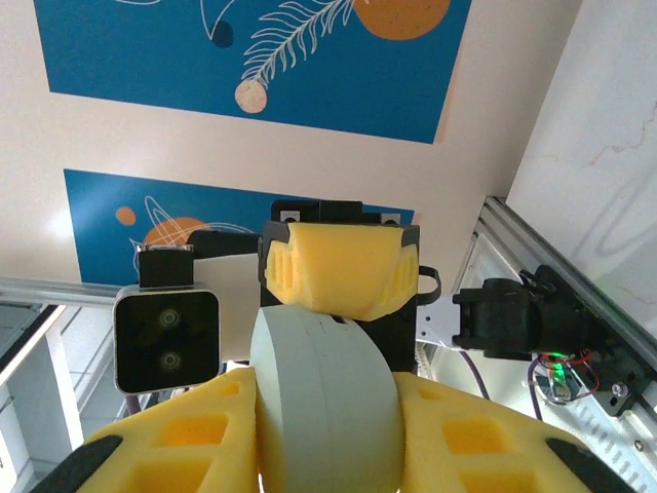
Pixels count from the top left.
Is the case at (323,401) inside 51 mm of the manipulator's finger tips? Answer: Yes.
